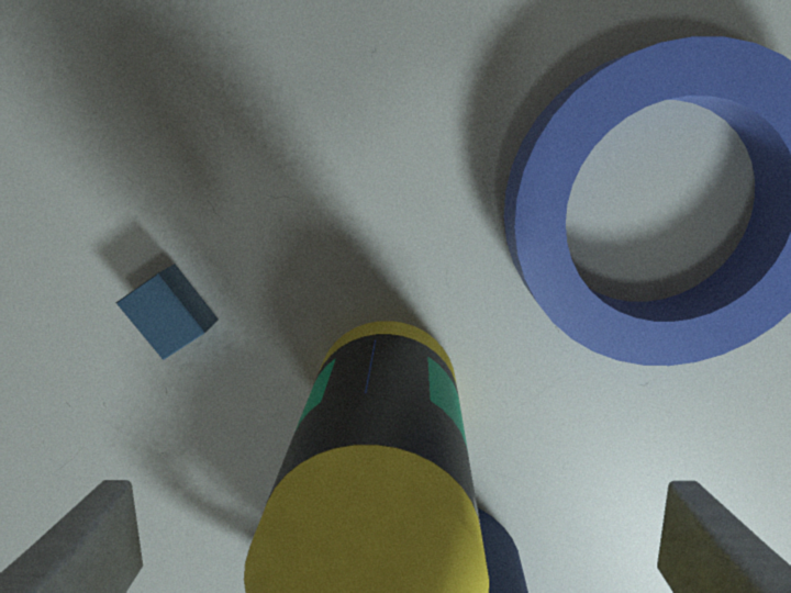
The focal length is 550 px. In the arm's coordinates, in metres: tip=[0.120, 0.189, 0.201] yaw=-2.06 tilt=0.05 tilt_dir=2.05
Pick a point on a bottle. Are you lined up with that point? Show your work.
Bottle: pixel (375, 478)
Spot straight below the gripper: (407, 304)
Gap right in the image ~ -0.007 m
Gap up in the image ~ -0.007 m
Image right, in the arm's axes = (cos(yaw), sin(yaw)) = (cos(-2.06), sin(-2.06)) = (-0.470, -0.883)
Image up, in the arm's axes = (-sin(yaw), cos(yaw)) = (0.883, -0.470)
Move = gap right * image right + gap up * image up = -0.007 * (-0.470, -0.883) + (-0.007) * (0.883, -0.470) = (-0.003, 0.009) m
Target = tip + move = (0.120, 0.189) + (-0.003, 0.009) = (0.117, 0.198) m
Distance to move = sqrt((-0.003)**2 + 0.009**2) = 0.009 m
Lined up (within 0.02 m)? 0.009 < 0.02, so yes
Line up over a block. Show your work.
Block: pixel (168, 311)
Spot straight below the gripper: (407, 304)
Gap right in the image ~ -0.091 m
Gap up in the image ~ 0.003 m
Image right, in the arm's axes = (cos(yaw), sin(yaw)) = (cos(-2.06), sin(-2.06)) = (-0.470, -0.883)
Image up, in the arm's axes = (-sin(yaw), cos(yaw)) = (0.883, -0.470)
Move = gap right * image right + gap up * image up = -0.091 * (-0.470, -0.883) + 0.003 * (0.883, -0.470) = (0.045, 0.079) m
Target = tip + move = (0.120, 0.189) + (0.045, 0.079) = (0.165, 0.268) m
Distance to move = sqrt(0.045**2 + 0.079**2) = 0.091 m
Lined up to begin with (within 0.02 m)? 0.091 >= 0.02, so no
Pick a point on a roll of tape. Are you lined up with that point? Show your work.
Roll of tape: pixel (568, 138)
Spot straight below the gripper: (407, 304)
Gap right in the image ~ 0.052 m
Gap up in the image ~ 0.065 m
Image right, in the arm's axes = (cos(yaw), sin(yaw)) = (cos(-2.06), sin(-2.06)) = (-0.470, -0.883)
Image up, in the arm's axes = (-sin(yaw), cos(yaw)) = (0.883, -0.470)
Move = gap right * image right + gap up * image up = 0.052 * (-0.470, -0.883) + 0.065 * (0.883, -0.470) = (0.033, -0.076) m
Target = tip + move = (0.120, 0.189) + (0.033, -0.076) = (0.153, 0.113) m
Distance to move = sqrt(0.033**2 + (-0.076)**2) = 0.083 m
Lined up (within 0.02 m)? 0.083 >= 0.02, so no
